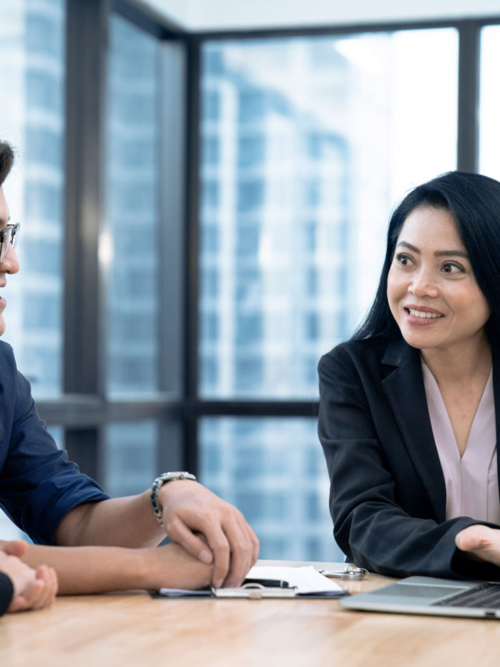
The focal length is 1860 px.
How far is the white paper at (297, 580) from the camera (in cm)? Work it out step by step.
Edge pixels: (246, 577), (345, 593)
Real span across the line of sight: about 10.0 cm
Span in the image = sqrt((345 - 246)^2 + (593 - 577)^2) = 100 px
Distance from the camera = focal length * real span / span in the image = 1860 * 10.0 / 100 = 186.0 cm
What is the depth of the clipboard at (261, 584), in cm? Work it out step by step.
Edge pixels: (152, 593), (347, 593)
Real span across the line of sight: about 18.9 cm
Span in the image = 347 - 152 = 195 px
Distance from the camera = focal length * real span / span in the image = 1860 * 18.9 / 195 = 180.3 cm
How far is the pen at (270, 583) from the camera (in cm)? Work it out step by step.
Edge pixels: (242, 584), (289, 584)
Real span across the line of sight: about 4.6 cm
Span in the image = 289 - 242 = 47 px
Distance from the camera = focal length * real span / span in the image = 1860 * 4.6 / 47 = 182.0 cm
